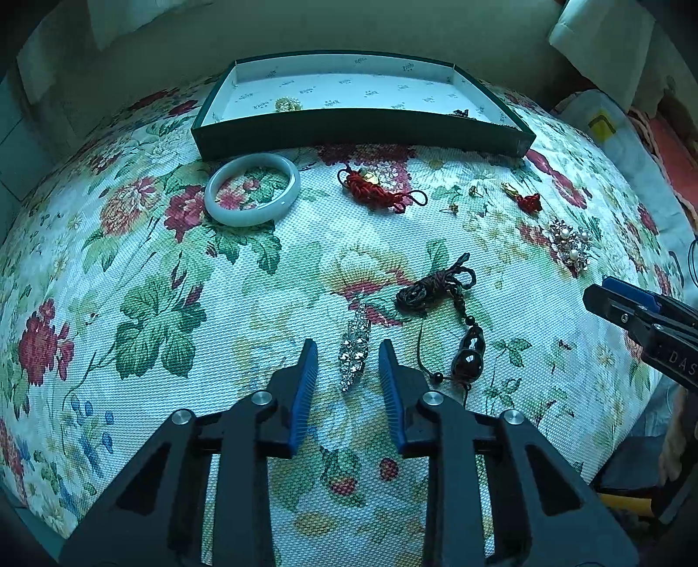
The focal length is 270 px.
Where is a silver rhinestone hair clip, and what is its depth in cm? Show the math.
Location: (354, 341)
Edge pixels: (340, 347), (368, 352)
Span in the image = √((368 - 340)² + (352 - 347)²) = 28 px
Real span ≈ 1.4 cm
Depth = focal length · real span / span in the image = 270 · 1.4 / 28 = 13.5 cm
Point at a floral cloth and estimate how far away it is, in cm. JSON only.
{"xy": [136, 308], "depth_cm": 13.0}
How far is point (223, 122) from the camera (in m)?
0.161
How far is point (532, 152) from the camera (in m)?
0.250
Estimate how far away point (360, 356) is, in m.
0.122
